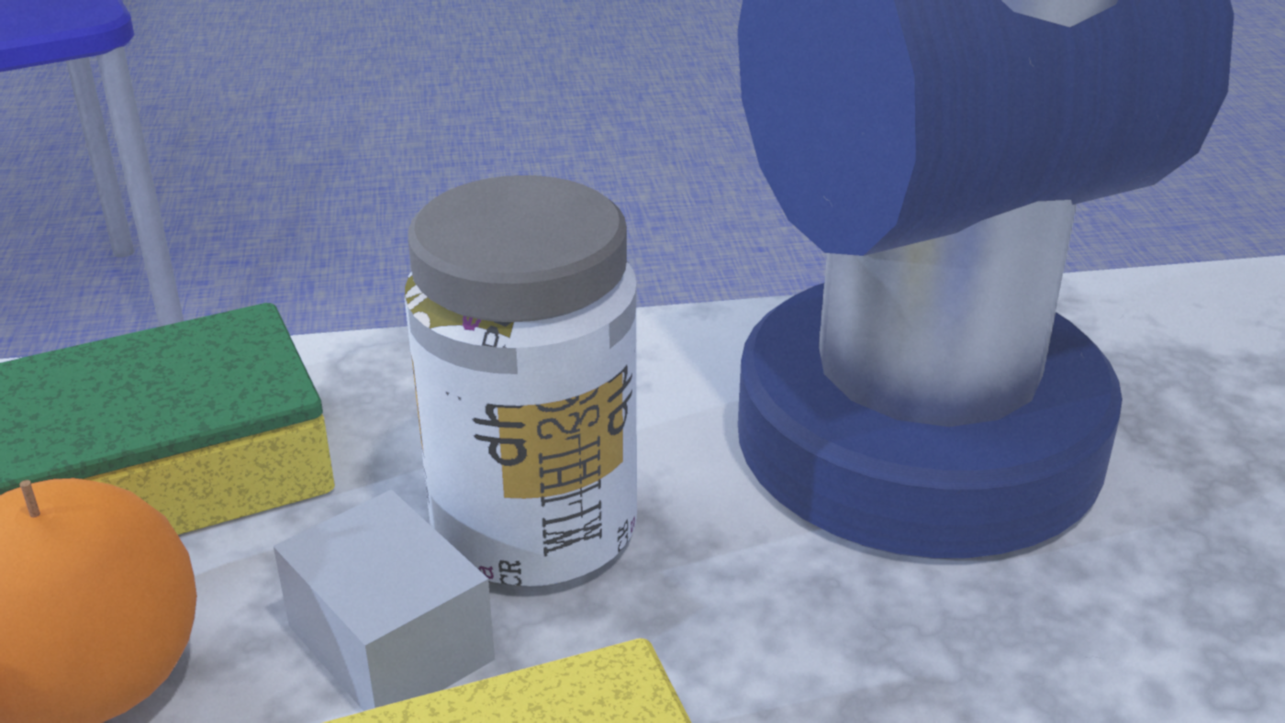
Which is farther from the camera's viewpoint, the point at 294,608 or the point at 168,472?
the point at 168,472

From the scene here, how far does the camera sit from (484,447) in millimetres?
383

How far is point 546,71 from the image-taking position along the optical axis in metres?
2.469

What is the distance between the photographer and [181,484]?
427 millimetres

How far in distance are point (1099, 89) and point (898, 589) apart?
0.157 m

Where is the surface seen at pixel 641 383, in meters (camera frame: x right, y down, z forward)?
(-0.001, 0.008, 0.507)

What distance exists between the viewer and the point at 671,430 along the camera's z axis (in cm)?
48.3

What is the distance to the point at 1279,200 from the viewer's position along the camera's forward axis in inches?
81.11

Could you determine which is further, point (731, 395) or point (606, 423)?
point (731, 395)

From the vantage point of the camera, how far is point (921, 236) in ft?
1.250

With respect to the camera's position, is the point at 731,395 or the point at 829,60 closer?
the point at 829,60

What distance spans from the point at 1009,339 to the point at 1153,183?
2.50 inches

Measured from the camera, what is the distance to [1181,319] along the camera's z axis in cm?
54.3

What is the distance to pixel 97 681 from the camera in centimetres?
34.5

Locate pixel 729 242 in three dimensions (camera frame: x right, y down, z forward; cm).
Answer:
(12.2, -16.8, 195.4)

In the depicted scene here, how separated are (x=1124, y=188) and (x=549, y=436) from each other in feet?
0.603

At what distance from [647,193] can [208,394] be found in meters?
1.669
